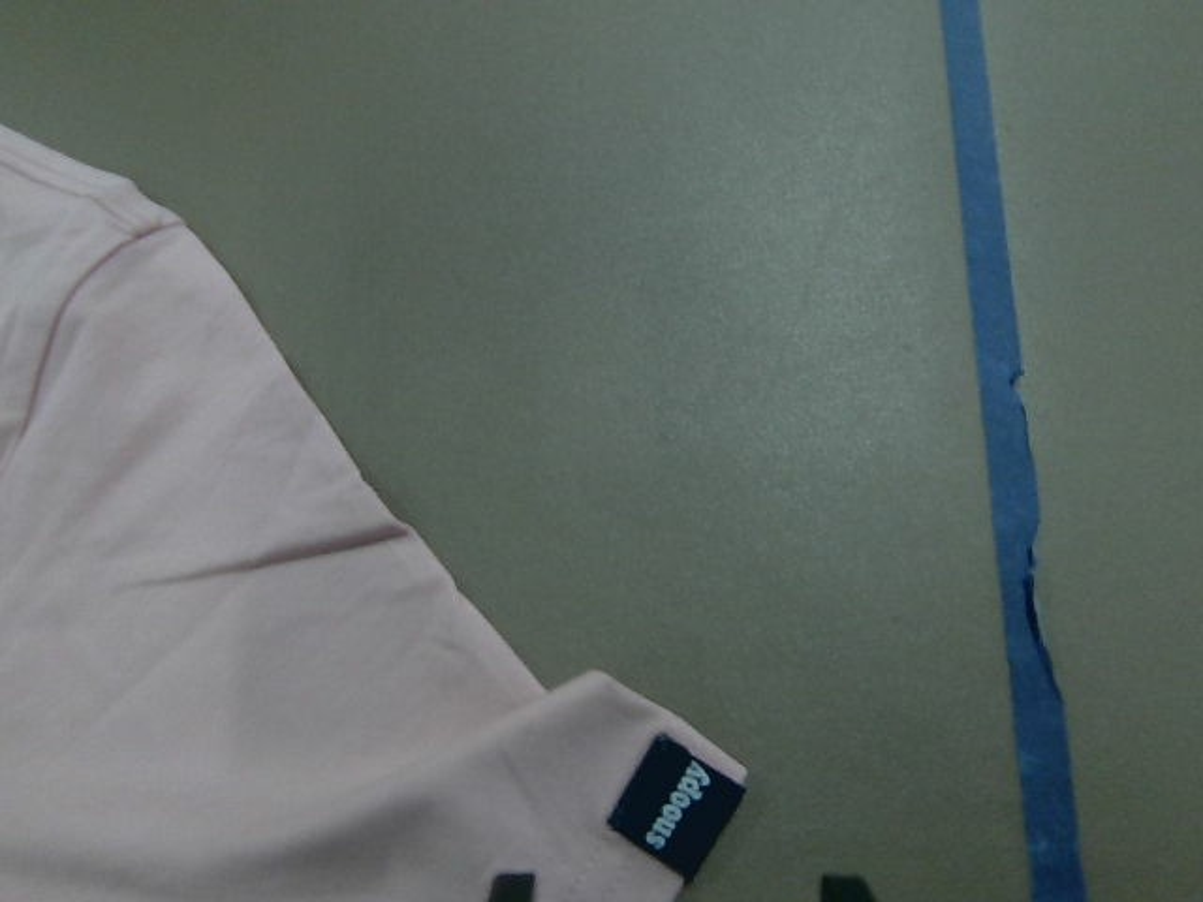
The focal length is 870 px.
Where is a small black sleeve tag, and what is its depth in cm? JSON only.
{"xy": [679, 803], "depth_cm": 17.3}
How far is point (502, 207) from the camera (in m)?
0.22
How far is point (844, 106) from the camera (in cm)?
22.4
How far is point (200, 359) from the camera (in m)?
0.22
